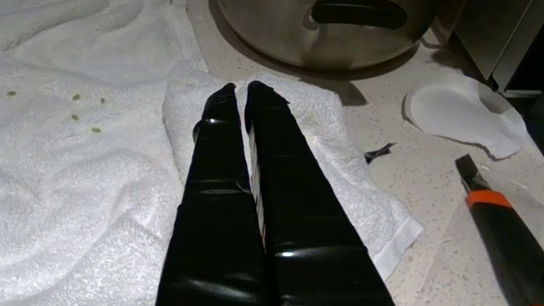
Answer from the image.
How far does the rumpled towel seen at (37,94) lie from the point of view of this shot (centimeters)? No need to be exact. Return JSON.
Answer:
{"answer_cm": 41}
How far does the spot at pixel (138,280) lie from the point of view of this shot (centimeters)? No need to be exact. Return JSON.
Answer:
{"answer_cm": 30}
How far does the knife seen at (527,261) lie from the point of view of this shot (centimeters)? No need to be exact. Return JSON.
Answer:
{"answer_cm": 35}
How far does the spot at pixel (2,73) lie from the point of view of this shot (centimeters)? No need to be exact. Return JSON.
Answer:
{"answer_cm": 42}
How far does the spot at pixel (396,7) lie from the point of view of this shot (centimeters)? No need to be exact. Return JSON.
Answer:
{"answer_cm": 38}
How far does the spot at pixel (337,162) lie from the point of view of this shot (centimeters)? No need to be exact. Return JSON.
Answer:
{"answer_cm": 33}
